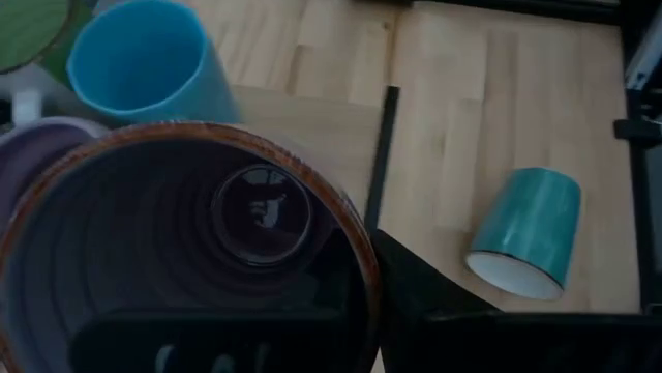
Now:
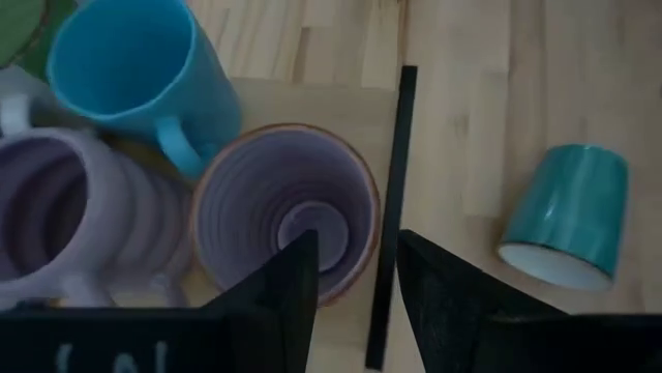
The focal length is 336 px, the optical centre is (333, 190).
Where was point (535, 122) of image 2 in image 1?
[504, 146]
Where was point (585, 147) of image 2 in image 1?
[546, 171]
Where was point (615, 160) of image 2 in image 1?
[570, 183]
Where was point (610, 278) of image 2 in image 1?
[561, 287]
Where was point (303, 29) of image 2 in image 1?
[298, 47]
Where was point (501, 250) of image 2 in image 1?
[468, 257]
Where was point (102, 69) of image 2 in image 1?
[115, 70]
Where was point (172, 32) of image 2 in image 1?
[183, 42]
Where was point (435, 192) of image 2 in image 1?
[412, 204]
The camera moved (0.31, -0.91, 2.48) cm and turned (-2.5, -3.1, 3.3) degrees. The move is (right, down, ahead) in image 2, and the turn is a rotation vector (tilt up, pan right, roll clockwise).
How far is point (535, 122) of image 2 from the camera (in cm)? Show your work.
In image 1: (504, 146)
Lens distortion: small
Without the rotation = (504, 146) rotated by (2.5, 3.1, -3.3) degrees = (526, 119)
Parallax in x = 526 - 535 = -9 px, too small to triangulate
Estimated depth ~ 40.3 cm
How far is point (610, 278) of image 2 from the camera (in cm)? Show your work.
In image 1: (561, 287)
Lens distortion: small
Without the rotation = (561, 287) rotated by (2.5, 3.1, -3.3) degrees = (591, 261)
Parallax in x = 591 - 610 = -19 px
Pixels from centre = 591 - 333 = 258 px
Depth = (focal length * move right - pixels from centre * move ahead) / parallax = (336 * 0.31 - 258 * 2.48) / (-19) = (104.16 - 639.84) / (-19) = -535.68 / (-19) = 28.2 cm
